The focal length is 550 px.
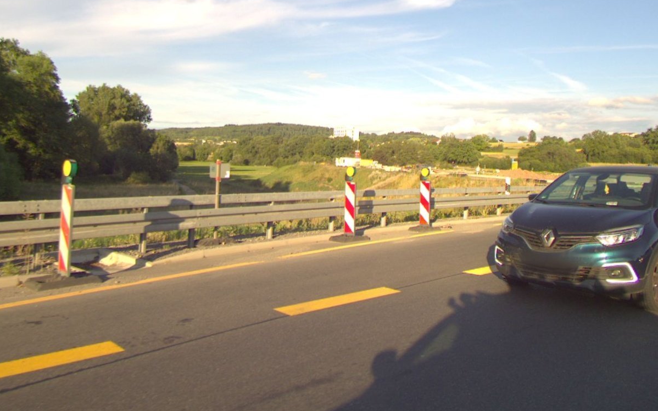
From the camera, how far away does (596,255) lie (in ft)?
20.0

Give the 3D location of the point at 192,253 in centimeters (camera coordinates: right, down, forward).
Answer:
(-215, 73, 850)

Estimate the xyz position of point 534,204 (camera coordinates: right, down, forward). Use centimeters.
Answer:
(260, -2, 718)

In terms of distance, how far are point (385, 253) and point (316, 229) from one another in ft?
11.3

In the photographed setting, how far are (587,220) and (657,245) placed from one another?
0.71 meters

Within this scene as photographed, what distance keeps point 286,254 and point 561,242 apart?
436 cm

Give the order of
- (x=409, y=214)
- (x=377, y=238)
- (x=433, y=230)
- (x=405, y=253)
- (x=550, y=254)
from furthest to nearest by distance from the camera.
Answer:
(x=409, y=214), (x=433, y=230), (x=377, y=238), (x=405, y=253), (x=550, y=254)

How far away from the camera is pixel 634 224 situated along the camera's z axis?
6.11 m

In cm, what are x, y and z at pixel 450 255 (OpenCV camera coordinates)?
(202, 80, 940)

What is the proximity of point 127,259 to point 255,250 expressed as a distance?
85.1 inches

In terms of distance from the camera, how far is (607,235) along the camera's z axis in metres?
6.13

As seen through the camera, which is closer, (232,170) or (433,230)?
(232,170)

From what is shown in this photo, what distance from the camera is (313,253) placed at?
932 cm

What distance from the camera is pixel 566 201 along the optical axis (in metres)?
7.06

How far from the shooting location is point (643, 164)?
753 cm

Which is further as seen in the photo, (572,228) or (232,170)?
(232,170)

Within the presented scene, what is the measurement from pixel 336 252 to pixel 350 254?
0.31m

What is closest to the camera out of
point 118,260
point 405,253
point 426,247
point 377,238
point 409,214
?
point 118,260

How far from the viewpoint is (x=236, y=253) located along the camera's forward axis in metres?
9.11

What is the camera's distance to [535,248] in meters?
6.59

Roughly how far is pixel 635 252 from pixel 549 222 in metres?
0.88

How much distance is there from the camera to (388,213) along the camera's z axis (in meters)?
16.0

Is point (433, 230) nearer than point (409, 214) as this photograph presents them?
Yes
